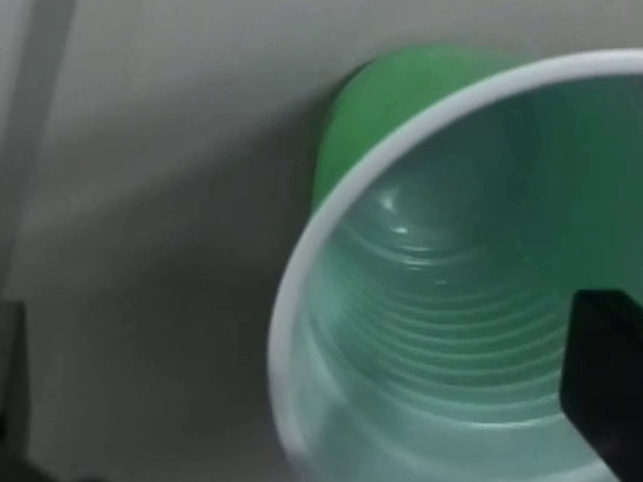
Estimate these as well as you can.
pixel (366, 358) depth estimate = 228 mm.
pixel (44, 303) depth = 276 mm.
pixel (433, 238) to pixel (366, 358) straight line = 56 mm.
